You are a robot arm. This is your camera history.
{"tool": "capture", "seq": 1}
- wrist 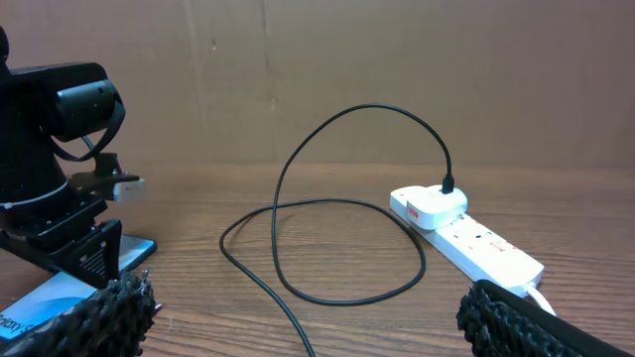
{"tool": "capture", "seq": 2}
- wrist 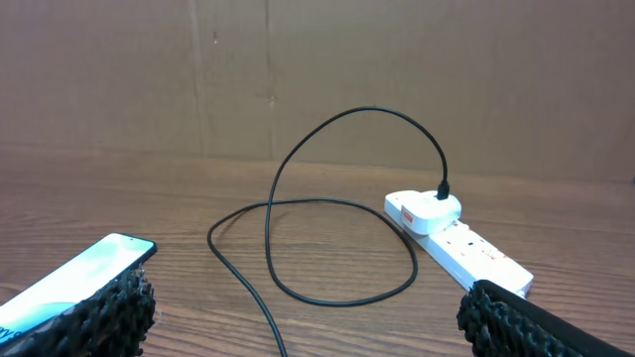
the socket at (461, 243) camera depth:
0.370 metres.
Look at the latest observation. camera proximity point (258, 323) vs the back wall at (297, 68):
Point (258, 323).
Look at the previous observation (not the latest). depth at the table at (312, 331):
0.295 metres.
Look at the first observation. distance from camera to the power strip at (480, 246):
0.350 metres.
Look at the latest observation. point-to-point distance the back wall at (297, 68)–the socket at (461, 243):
0.396 metres.
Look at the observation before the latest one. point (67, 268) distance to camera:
0.288 metres.
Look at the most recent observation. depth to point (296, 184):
0.556 metres.
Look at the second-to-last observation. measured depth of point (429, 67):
0.546 metres.
